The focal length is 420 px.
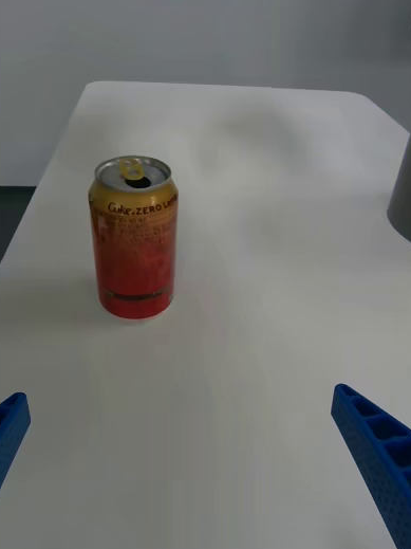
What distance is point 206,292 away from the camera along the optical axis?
1.264 ft

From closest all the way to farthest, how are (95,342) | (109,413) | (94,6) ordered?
(109,413) < (95,342) < (94,6)

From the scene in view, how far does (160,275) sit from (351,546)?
21.3 cm

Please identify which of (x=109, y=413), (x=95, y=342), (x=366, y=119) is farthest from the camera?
(x=366, y=119)

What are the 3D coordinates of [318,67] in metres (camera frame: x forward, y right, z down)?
(1.693, 0.453, -0.832)

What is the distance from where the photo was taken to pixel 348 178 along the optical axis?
613 mm

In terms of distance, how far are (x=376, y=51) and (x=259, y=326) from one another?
5.639 feet

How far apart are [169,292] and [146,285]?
0.113ft

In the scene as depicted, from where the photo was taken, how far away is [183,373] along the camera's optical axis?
1.012ft

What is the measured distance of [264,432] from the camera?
28.0 centimetres

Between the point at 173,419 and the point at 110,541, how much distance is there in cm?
8.2

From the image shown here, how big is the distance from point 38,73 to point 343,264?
65.19 inches

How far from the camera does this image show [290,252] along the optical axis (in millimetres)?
453

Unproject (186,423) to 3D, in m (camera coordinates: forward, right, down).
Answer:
(0.276, -0.013, 0.100)

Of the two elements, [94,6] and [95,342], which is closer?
[95,342]

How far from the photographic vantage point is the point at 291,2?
1544 millimetres

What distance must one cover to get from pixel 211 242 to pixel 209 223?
3.8 centimetres

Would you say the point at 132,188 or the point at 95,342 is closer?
the point at 132,188

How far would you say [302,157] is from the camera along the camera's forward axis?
66.5cm

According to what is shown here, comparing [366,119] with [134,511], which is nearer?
[134,511]

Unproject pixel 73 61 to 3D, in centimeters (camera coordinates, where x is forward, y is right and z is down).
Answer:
(162.5, -52.5, -84.6)

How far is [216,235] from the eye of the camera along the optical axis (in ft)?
1.522

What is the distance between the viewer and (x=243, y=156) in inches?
25.50
